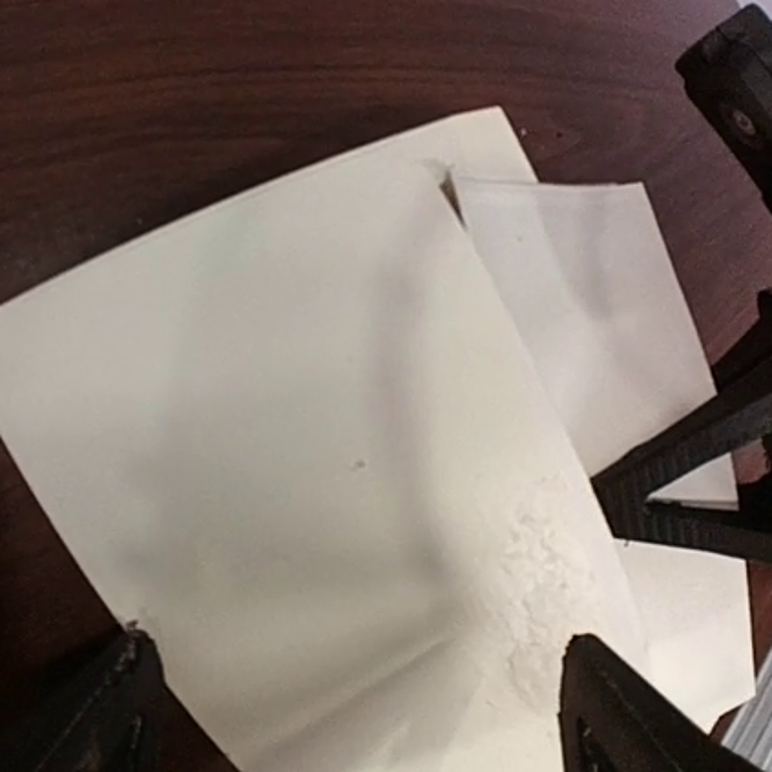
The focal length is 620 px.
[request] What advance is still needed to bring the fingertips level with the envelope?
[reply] Roughly 1.1 inches.
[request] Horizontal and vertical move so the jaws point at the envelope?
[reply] 0.5 inches left and 1.2 inches up to line up with the envelope.
